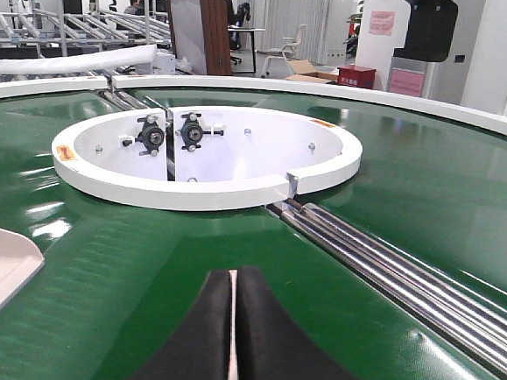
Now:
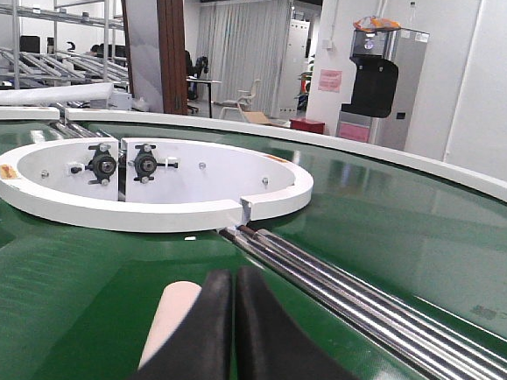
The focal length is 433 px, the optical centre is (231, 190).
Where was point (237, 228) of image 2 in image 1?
[284, 201]
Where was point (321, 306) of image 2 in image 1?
[369, 286]
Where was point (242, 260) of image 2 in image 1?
[289, 237]
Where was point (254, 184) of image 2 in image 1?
[300, 149]
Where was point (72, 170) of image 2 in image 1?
[123, 143]
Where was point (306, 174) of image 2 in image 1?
[355, 140]
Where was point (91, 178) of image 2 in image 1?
[141, 149]
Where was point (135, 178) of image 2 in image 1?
[182, 146]
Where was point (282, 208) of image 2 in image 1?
[329, 181]
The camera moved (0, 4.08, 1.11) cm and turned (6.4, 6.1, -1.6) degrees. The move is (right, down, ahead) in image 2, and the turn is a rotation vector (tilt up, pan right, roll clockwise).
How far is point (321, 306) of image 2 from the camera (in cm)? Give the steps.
Match in image 1: (369, 286)
Lens distortion: small
Corrected for the turn = (369, 286) rotated by (-6.4, -6.1, 1.6) degrees = (320, 338)
Shift in y = 338 − 306 = 32 px
Pixels from centre = 338 − 190 = 148 px
Depth = (focal length × move down − pixels from centre × move ahead) / shift = (433 × 4.08 − 148 × 1.11) / 32 = (1766.64 − 164.28) / 32 = 1602.36 / 32 = 50.1 cm
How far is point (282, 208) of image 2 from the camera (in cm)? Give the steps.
Match in image 1: (329, 181)
Lens distortion: small
Corrected for the turn = (329, 181) rotated by (-6.4, -6.1, 1.6) degrees = (281, 231)
Shift in y = 231 − 208 = 23 px
Pixels from centre = 231 − 190 = 41 px
Depth = (focal length × move down − pixels from centre × move ahead) / shift = (433 × 4.08 − 41 × 1.11) / 23 = (1766.64 − 45.51) / 23 = 1721.13 / 23 = 74.8 cm
